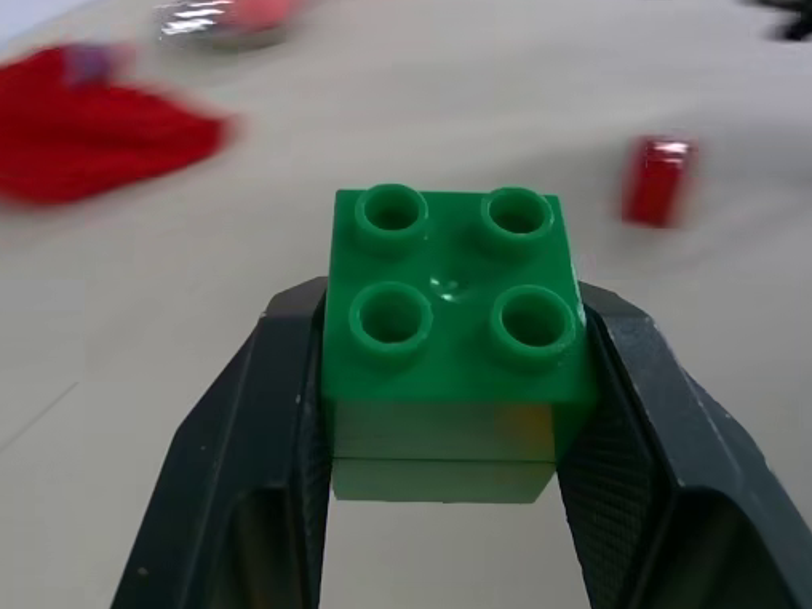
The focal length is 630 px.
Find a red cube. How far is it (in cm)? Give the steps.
Pixel: (664, 159)
Endpoints: (647, 223), (668, 138)
Span in the image = sqrt((668 - 647)**2 + (223 - 138)**2) = 88 px
Physical span ~ 4.6 cm
Distance = focal length * physical span / span in the image = 630 * 4.6 / 88 = 32.9 cm
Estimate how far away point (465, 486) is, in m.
0.092
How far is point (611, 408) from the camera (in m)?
0.068
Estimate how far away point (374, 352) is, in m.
0.070
